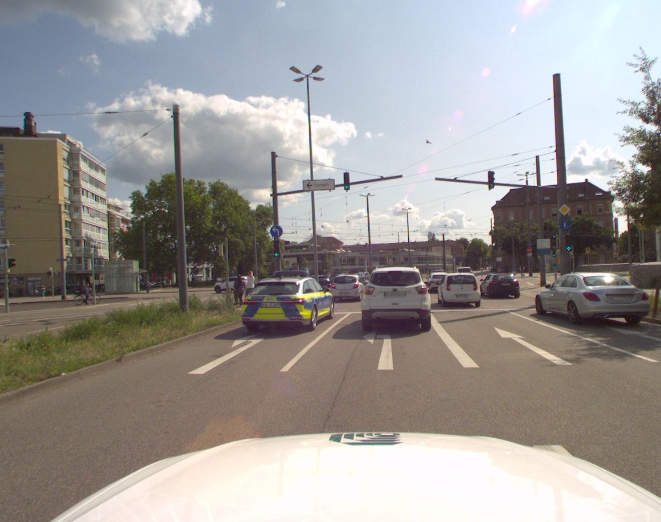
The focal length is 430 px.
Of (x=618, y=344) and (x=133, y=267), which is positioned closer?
(x=618, y=344)

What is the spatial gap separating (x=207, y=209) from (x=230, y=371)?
71148mm

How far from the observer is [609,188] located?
12569 millimetres

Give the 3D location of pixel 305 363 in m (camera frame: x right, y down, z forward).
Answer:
(-0.41, 1.72, 7.36)

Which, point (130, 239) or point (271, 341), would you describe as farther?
point (130, 239)

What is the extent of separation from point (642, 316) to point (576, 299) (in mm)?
1574

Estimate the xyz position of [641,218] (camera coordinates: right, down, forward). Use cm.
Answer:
(910, -122, 1203)

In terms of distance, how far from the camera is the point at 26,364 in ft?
23.1

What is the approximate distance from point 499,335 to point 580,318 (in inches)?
124

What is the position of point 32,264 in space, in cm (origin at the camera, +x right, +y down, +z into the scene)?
(-4258, 60, 6538)

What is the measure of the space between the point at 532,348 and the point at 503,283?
1570 cm

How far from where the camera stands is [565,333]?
9.90 metres

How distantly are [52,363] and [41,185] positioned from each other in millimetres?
70329

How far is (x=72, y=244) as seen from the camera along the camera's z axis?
7059cm

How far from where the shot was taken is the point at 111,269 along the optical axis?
184ft

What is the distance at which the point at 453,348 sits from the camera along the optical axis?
8.40 metres

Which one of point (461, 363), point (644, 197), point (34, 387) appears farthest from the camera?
point (644, 197)

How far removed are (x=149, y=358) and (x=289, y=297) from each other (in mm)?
3663

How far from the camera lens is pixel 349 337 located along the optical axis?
10229mm

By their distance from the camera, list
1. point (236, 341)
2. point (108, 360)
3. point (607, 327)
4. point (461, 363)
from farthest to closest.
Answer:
point (607, 327)
point (236, 341)
point (108, 360)
point (461, 363)

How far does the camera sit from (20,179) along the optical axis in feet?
215

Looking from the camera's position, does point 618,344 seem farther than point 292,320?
No

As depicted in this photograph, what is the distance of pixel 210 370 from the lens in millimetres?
6983
